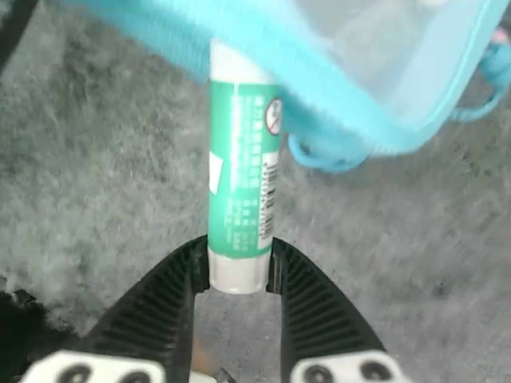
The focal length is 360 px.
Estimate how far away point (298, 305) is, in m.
0.098
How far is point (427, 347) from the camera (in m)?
0.251
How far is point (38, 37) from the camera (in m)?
0.170
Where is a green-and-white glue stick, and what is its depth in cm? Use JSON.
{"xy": [240, 192], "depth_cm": 10.0}
